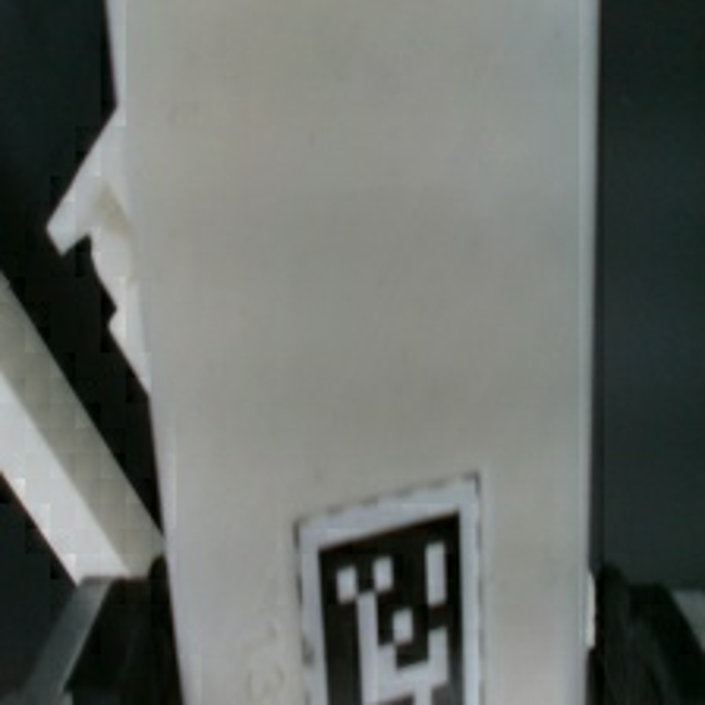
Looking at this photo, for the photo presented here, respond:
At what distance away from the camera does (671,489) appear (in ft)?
0.899

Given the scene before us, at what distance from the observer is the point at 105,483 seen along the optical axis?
0.749ft

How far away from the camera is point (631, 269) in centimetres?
25.0

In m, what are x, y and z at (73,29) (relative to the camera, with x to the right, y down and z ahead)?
(-0.120, -0.075, 0.210)

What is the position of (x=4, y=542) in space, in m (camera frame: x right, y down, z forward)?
(-0.173, 0.054, 0.244)

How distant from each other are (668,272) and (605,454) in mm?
61

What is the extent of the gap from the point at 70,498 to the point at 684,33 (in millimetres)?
300

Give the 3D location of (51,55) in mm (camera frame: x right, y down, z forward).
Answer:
(-129, -70, 211)

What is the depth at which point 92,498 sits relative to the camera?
21.9 centimetres

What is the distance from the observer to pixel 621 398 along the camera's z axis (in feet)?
0.859

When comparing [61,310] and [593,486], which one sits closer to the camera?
[61,310]

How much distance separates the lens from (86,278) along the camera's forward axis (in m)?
0.227

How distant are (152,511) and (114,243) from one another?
172 mm

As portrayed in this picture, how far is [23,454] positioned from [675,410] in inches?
12.35

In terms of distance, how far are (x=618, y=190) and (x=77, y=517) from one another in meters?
0.263

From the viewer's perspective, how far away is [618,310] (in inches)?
9.98

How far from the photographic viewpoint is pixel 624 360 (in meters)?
0.258

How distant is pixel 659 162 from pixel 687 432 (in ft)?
0.286

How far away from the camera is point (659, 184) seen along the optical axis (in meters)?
0.244

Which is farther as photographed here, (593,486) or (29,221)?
(593,486)

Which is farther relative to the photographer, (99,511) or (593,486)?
(593,486)
